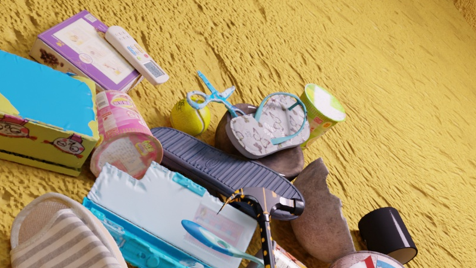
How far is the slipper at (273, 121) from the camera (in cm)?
90.5
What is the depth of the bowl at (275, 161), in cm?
93.2
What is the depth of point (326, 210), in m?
0.837
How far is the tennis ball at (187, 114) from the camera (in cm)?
89.3
